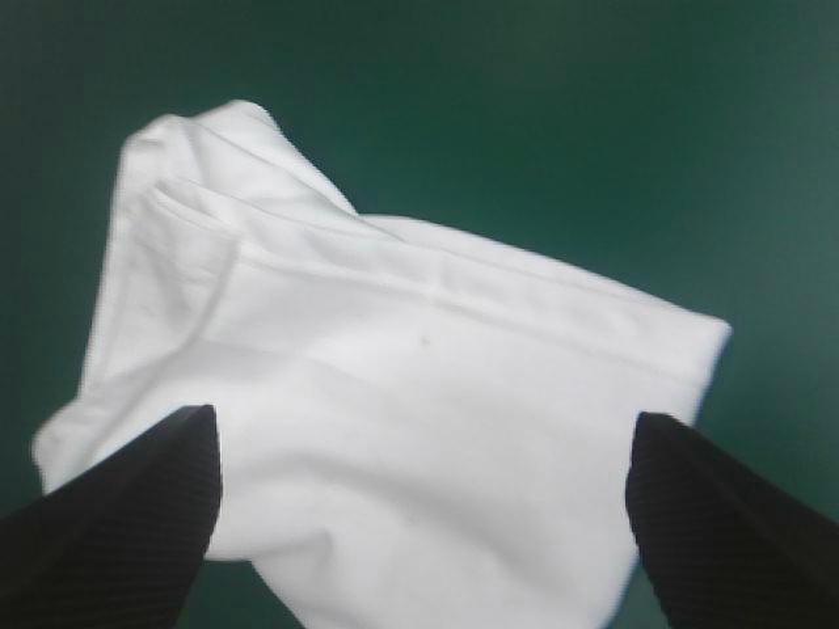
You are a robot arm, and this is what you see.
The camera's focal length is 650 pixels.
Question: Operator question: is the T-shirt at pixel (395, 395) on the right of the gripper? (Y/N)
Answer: N.

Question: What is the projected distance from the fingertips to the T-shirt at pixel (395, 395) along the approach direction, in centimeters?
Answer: About 12.9 centimeters.

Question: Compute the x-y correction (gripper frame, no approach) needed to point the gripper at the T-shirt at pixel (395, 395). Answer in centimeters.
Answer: Left 1.1 centimeters / down 6.3 centimeters.

